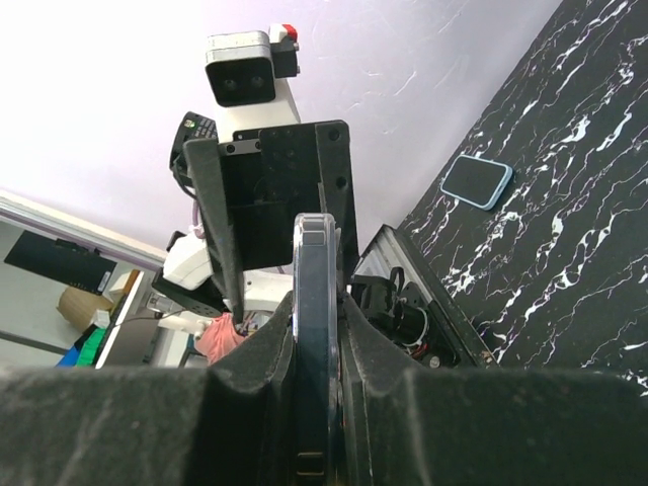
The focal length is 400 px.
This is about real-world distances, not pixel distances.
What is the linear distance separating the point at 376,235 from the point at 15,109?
2.381 ft

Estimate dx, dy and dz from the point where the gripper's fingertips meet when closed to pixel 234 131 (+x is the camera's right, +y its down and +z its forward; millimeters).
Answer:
(-61, -100, 127)

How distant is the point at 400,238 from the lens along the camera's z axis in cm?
83.0

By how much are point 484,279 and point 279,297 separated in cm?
30.0

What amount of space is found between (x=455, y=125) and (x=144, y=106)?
592mm

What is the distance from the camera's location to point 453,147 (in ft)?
2.597

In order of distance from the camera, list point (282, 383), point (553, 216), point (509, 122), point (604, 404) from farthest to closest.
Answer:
1. point (509, 122)
2. point (553, 216)
3. point (282, 383)
4. point (604, 404)

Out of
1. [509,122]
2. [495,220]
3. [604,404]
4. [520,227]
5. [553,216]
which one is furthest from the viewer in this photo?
[509,122]

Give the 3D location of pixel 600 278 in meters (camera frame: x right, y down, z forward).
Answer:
(0.300, 0.035, 0.426)

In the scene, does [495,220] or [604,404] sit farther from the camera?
[495,220]

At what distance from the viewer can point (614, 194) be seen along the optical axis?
1.479 feet

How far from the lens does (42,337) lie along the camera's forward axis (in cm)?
276.5

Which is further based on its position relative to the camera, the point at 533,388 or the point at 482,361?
the point at 482,361

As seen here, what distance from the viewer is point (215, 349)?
4.853 ft

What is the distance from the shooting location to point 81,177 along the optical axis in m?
0.754

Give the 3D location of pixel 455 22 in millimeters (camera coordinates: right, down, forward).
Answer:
(236, -404, 709)

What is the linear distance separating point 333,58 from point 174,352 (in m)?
2.516

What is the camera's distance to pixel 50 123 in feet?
2.296

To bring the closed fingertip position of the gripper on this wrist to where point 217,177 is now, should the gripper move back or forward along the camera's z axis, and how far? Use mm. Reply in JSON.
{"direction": "forward", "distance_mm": 100}

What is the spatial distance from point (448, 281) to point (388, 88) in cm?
38.1

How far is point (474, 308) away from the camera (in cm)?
57.0

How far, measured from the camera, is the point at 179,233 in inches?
23.81

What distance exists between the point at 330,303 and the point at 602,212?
480 mm

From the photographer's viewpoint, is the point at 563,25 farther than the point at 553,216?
Yes

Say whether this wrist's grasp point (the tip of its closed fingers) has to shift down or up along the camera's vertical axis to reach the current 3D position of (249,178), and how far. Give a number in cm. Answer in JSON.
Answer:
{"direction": "up", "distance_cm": 6.6}

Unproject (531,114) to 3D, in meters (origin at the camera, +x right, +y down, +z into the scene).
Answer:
(0.329, -0.210, 0.626)

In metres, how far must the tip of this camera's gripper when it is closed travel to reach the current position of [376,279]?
0.453
